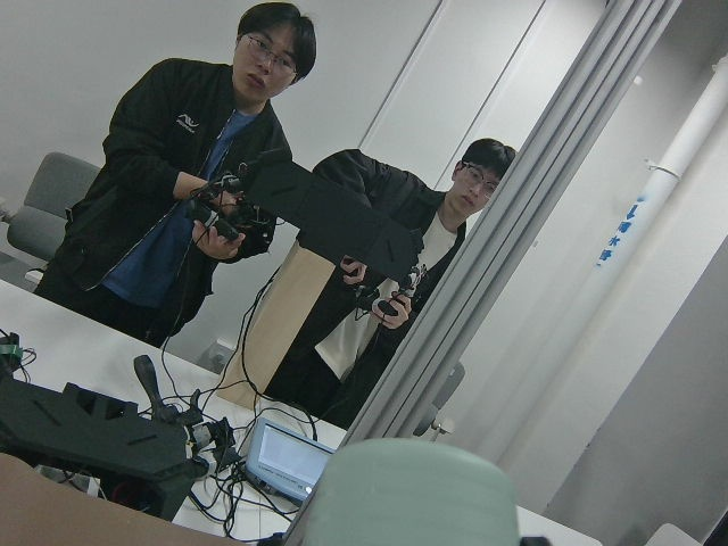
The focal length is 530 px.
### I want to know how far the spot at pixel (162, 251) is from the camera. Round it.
About 1.5 metres.

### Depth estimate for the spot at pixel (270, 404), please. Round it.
About 1.3 metres.

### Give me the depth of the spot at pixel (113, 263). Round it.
About 1.4 metres.

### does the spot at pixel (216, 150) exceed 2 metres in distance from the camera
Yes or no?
No.

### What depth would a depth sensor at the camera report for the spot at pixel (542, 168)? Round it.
About 0.6 metres.

